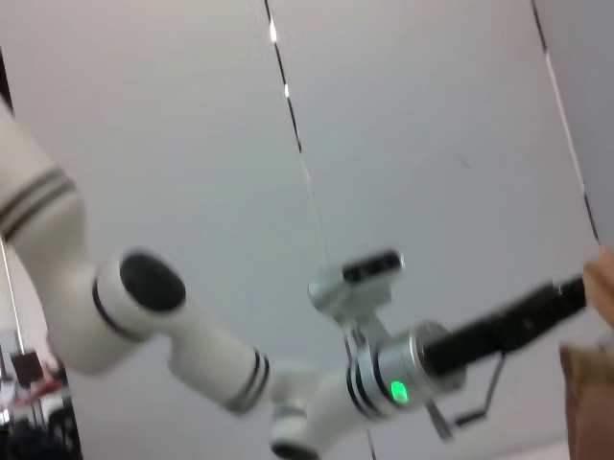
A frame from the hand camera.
<question>Find the depth of point x=415, y=116.</question>
<answer>35 inches</answer>
<question>Range to point x=311, y=181?</question>
<answer>35 inches</answer>
<question>How much distance lies between point x=415, y=116 and point x=311, y=181, point to point?</question>
<answer>8 inches</answer>
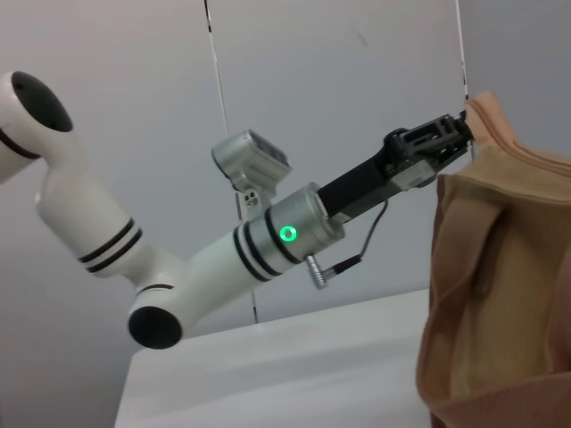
<question>Find the depth of point x=231, y=200.</question>
<answer>34 inches</answer>
<question>Range to point x=451, y=58?</question>
<answer>36 inches</answer>
<question>How much distance lies between point x=231, y=34 and point x=318, y=19, point to point?</question>
<answer>6 inches</answer>
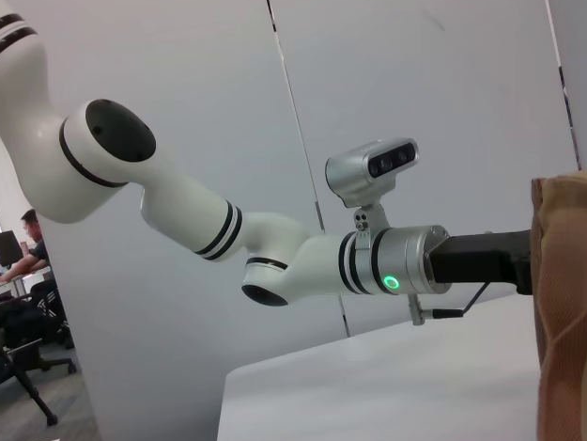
<question>Find the depth of point x=436, y=156.</question>
<answer>34 inches</answer>
<question>Range to point x=347, y=99?</question>
<answer>34 inches</answer>
<question>How much distance lies between point x=119, y=45 and point x=436, y=156, point to point?</question>
<answer>20 inches</answer>
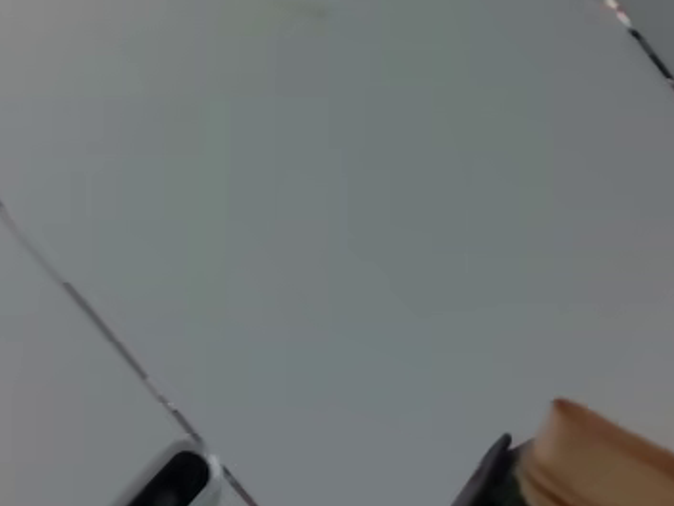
<question>Find the depth of point x=29, y=159.</question>
<answer>30 inches</answer>
<question>Range to point x=73, y=440?</question>
<answer>30 inches</answer>
<question>How much distance lies between point x=199, y=342 and point x=73, y=440, point to point?</question>
<answer>4 inches</answer>
